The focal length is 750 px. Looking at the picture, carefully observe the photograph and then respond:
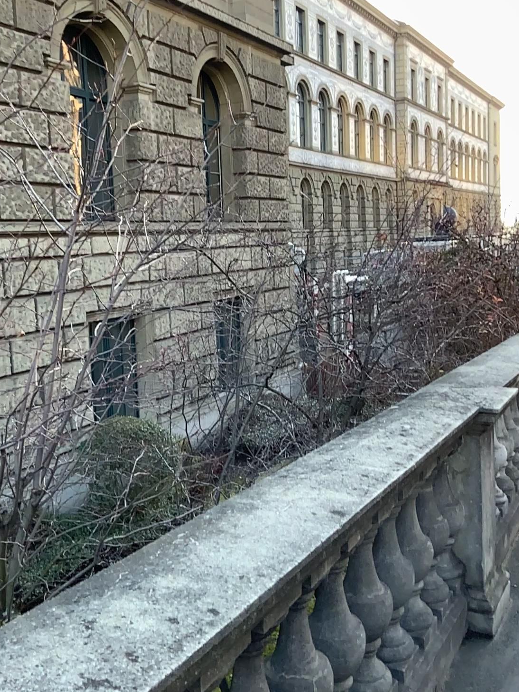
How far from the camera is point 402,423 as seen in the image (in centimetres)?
274

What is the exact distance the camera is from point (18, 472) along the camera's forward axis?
188 cm

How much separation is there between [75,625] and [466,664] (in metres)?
2.34

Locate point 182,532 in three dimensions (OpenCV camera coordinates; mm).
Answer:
(-172, 418, 1723)

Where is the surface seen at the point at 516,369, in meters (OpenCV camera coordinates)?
(1.32, 0.12, 3.83)

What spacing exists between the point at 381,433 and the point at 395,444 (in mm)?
130

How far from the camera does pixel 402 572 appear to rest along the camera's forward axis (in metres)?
2.82

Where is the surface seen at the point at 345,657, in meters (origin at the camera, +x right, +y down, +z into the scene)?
(0.25, 0.91, 2.25)

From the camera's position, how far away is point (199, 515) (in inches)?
73.9

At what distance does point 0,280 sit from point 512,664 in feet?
8.56

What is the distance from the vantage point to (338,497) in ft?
6.48

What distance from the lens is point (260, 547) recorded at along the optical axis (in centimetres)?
163

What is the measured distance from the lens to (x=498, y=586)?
376 centimetres

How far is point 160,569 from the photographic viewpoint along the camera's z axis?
1517 mm

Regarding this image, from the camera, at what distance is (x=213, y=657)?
1.34 meters
